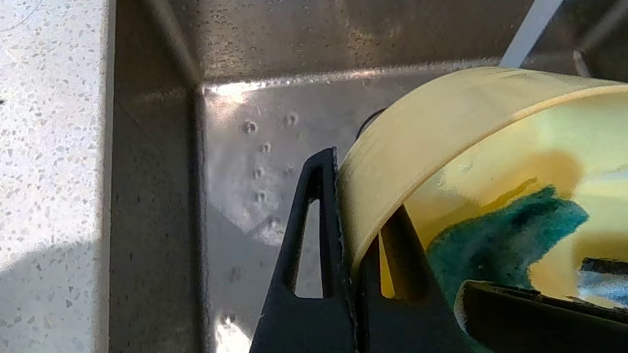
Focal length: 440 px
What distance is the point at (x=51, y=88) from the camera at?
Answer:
28.4 centimetres.
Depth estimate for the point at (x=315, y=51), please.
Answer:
46.5 centimetres.
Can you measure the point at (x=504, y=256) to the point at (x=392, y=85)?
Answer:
38.1 centimetres.
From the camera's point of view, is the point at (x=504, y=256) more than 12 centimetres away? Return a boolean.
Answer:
True
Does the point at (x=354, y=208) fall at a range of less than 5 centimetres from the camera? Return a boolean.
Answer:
False
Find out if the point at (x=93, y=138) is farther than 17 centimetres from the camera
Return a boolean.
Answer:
True
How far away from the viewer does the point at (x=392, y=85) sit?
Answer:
51.0 centimetres.
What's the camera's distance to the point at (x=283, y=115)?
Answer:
49.2 centimetres.
